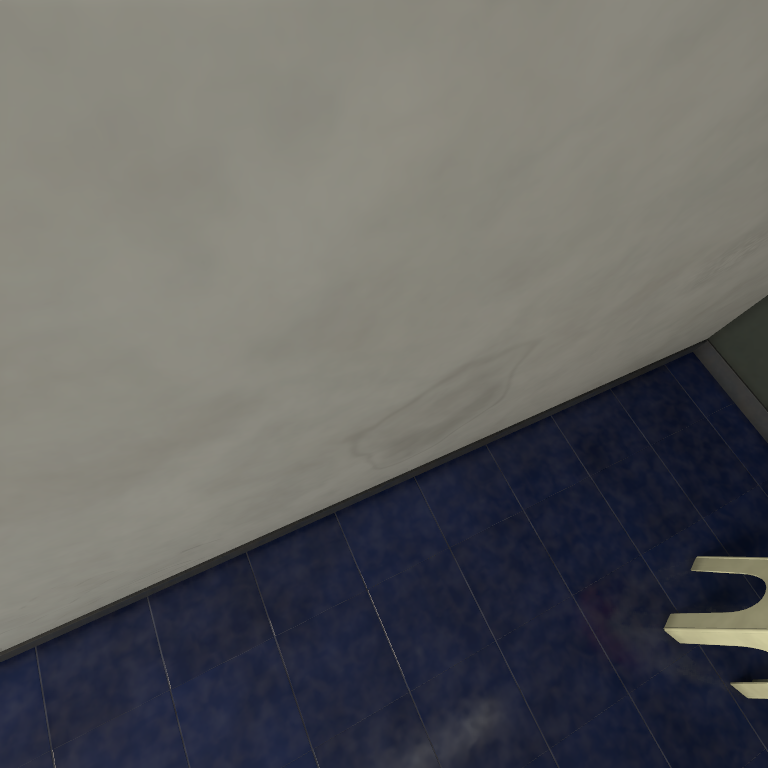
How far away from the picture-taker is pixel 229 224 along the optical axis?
1.186 feet

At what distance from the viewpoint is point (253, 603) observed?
4.648ft

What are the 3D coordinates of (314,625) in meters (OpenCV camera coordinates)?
(-0.209, 0.725, 1.409)

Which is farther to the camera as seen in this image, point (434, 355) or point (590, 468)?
point (590, 468)

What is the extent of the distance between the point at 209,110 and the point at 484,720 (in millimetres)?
1607

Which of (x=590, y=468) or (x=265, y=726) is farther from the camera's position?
(x=590, y=468)

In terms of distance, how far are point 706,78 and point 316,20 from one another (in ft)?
1.382

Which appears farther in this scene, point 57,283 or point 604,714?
point 604,714

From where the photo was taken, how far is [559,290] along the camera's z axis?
2.543 ft

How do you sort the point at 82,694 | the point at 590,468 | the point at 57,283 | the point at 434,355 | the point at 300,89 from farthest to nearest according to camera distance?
the point at 590,468, the point at 82,694, the point at 434,355, the point at 57,283, the point at 300,89

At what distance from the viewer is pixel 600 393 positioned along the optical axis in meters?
1.882

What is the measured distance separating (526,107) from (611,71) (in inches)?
3.26

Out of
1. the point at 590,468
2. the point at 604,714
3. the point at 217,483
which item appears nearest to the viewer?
the point at 217,483

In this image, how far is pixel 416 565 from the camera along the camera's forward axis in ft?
4.976

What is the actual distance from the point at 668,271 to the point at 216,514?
1066 millimetres

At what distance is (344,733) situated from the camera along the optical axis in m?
1.301

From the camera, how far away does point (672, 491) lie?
1.730 metres

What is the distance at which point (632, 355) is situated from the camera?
154.7 centimetres

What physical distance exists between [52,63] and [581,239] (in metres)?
0.606

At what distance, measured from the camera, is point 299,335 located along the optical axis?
1.779 feet

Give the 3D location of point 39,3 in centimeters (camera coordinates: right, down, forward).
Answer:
(-15.4, -17.0, 21.0)

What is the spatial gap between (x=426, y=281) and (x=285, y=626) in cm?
123.8

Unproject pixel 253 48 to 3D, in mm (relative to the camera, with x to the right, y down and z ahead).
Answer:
(-73, -188, 263)
